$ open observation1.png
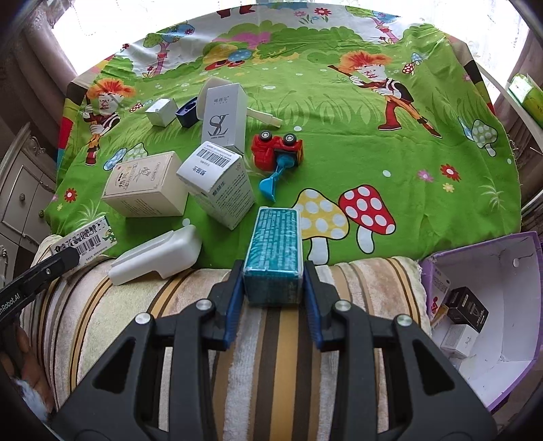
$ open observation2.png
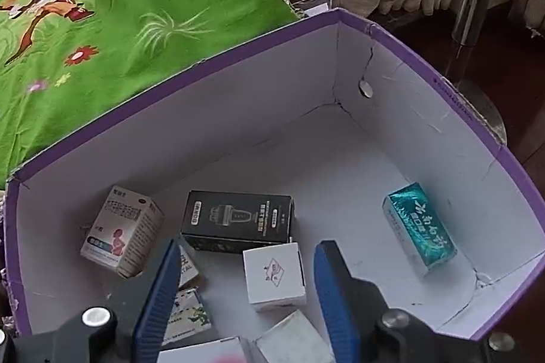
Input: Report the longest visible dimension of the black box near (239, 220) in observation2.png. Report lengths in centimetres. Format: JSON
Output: {"estimate_cm": 8.3}
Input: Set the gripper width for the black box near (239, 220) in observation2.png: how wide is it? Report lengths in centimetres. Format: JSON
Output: {"estimate_cm": 4.6}
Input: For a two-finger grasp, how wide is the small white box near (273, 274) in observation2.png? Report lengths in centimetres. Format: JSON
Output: {"estimate_cm": 3.9}
